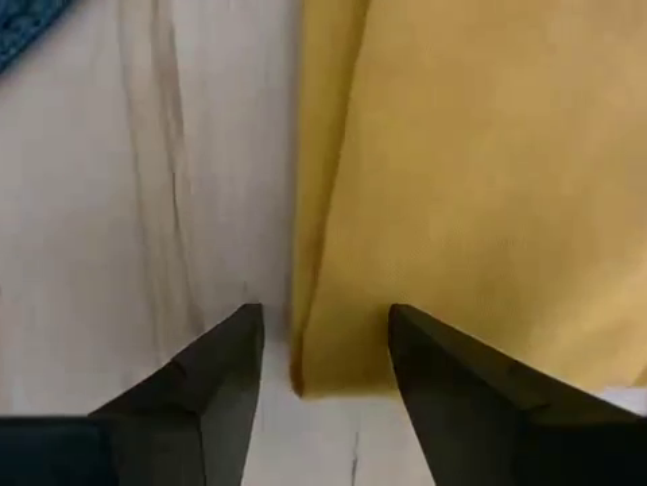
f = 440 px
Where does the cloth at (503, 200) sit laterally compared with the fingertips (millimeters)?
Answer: Measured sideways from the fingers, the position of the cloth at (503, 200) is 40mm to the right.
